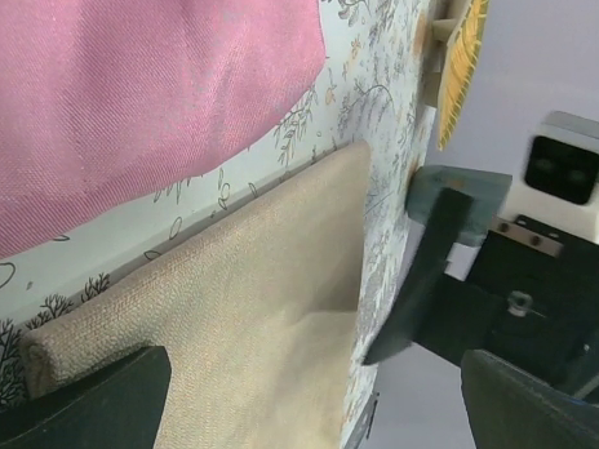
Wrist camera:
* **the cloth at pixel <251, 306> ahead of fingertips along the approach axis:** 0.05 metres
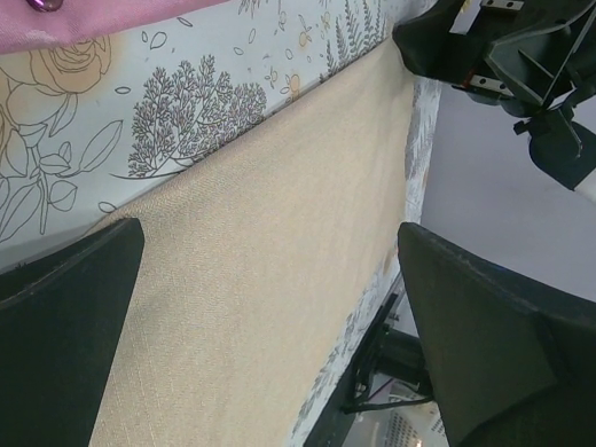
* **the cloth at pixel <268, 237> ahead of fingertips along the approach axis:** 0.05 metres
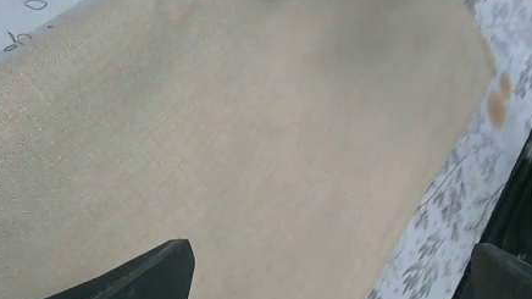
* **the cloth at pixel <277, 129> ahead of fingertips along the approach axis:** 0.14 metres
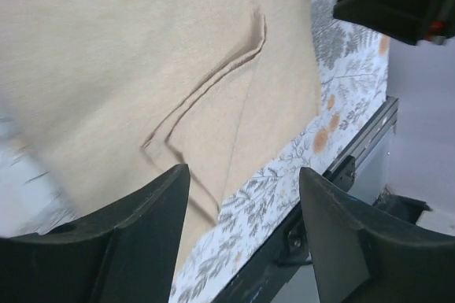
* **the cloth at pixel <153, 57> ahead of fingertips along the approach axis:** 0.10 metres
